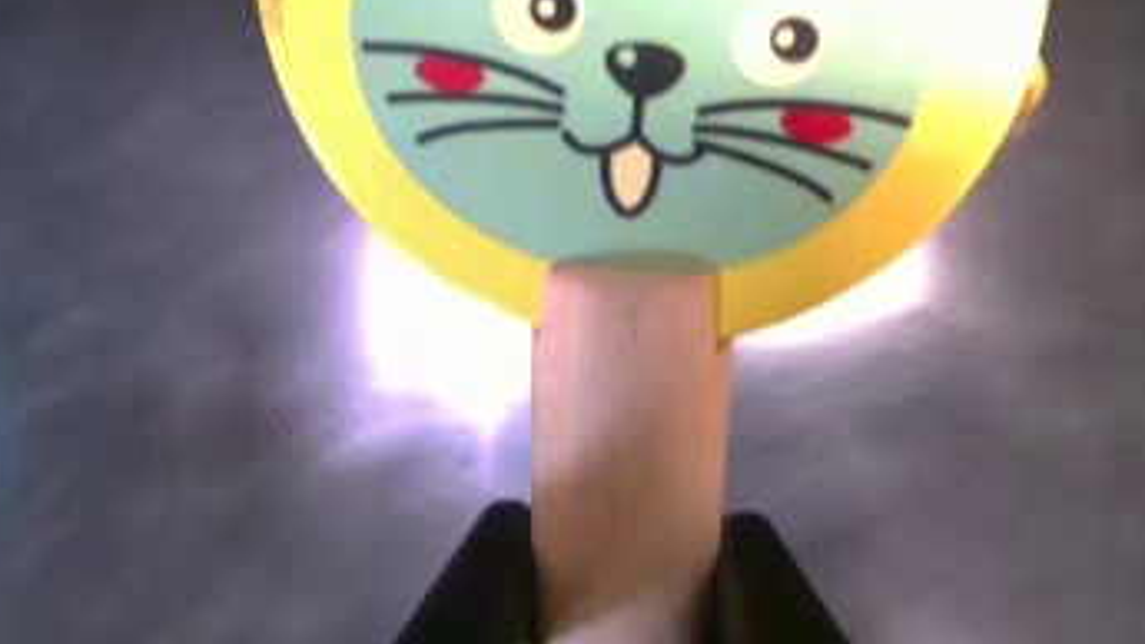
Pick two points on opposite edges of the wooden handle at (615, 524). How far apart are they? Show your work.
True size ≈ 1.4 cm
Edges: (535, 524), (721, 524)
Apparent size = 721 - 535 = 186 px
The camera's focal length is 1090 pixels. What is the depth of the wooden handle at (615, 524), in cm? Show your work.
Distance from the camera = focal length · true size / apparent size = 1090 · 1.4 / 186 = 8.2 cm
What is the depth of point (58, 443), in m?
0.217
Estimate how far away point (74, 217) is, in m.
0.210
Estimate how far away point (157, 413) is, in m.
0.218
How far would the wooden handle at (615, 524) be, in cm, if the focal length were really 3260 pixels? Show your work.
Distance from the camera = focal length · true size / apparent size = 3260 · 1.4 / 186 = 24.5 cm
